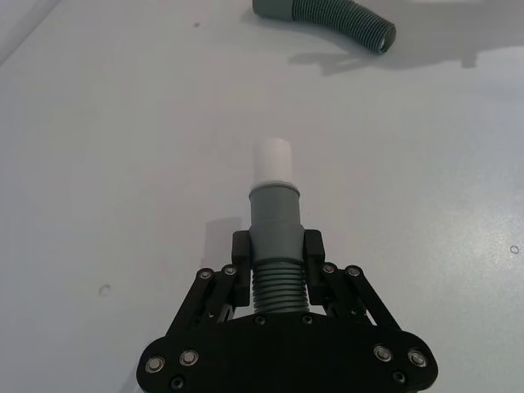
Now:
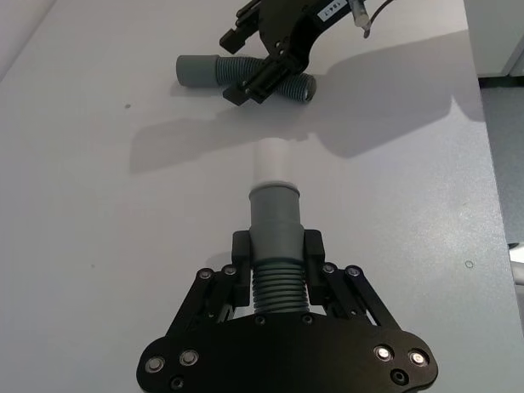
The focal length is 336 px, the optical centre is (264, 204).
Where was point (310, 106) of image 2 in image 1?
[385, 58]
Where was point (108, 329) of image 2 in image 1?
[142, 224]
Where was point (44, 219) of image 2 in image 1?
[103, 114]
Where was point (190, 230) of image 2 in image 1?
[236, 153]
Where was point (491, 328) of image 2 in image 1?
[521, 315]
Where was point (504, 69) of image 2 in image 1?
out of view
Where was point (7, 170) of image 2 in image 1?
[77, 63]
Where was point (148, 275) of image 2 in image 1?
[188, 185]
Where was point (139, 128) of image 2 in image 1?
[207, 48]
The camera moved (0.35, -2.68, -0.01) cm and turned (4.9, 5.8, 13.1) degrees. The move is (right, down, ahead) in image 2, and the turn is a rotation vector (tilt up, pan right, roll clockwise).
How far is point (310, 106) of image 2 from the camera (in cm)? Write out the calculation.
Match in image 1: (385, 58)
Lens distortion: small
Corrected for the turn = (385, 58) rotated by (-4.9, -5.8, -13.1) degrees = (314, 76)
Parallax in y = 76 - 106 = -30 px
Pixels from centre = 76 - 204 = -128 px
Depth = (focal length · move down - pixels from centre · move ahead) / parallax = (336 · (-2.68) - (-128) · (-0.01)) / (-30) = (-900.48 - 1.28) / (-30) = -901.76 / (-30) = 30.1 cm
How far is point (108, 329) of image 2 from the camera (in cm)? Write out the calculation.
Match in image 1: (142, 224)
Lens distortion: small
Corrected for the turn = (142, 224) rotated by (-4.9, -5.8, -13.1) degrees = (112, 287)
Parallax in y = 287 - 329 = -42 px
Pixels from centre = 287 - 204 = 83 px
Depth = (focal length · move down - pixels from centre · move ahead) / parallax = (336 · (-2.68) - 83 · (-0.01)) / (-42) = (-900.48 - (-0.83)) / (-42) = -899.65 / (-42) = 21.4 cm
